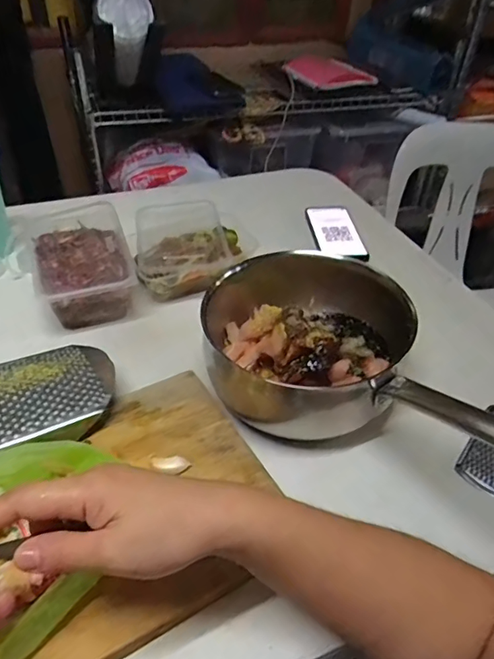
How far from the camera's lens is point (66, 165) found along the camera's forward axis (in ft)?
4.244

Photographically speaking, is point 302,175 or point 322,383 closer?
point 322,383

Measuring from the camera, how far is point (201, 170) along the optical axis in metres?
1.055

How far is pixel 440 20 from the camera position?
1139mm

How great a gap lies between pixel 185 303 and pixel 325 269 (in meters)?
0.179

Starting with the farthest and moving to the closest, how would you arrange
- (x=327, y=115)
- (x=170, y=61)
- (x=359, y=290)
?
(x=327, y=115) > (x=170, y=61) > (x=359, y=290)

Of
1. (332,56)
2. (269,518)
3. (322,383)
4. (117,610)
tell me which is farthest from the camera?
(332,56)

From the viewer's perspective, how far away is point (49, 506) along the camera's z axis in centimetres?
26.6

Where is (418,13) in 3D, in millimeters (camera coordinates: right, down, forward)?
(432, -796, 1222)

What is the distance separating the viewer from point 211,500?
28.0cm

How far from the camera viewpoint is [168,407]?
0.488 metres

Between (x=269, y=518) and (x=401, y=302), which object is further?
(x=401, y=302)

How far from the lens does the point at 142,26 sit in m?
0.838

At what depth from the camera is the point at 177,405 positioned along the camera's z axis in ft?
1.607

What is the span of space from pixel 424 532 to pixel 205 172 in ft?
2.815

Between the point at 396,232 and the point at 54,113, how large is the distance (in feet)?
3.055

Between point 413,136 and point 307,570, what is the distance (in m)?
1.180

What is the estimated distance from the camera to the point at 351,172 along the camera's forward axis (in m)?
1.314

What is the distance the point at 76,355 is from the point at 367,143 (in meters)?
0.998

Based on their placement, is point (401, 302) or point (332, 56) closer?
point (401, 302)

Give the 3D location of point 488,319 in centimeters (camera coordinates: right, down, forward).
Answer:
(31.7, -1.3, 63.8)

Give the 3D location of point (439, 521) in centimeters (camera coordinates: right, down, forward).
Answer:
(16.6, 16.6, 41.9)

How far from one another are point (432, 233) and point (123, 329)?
36.10 inches
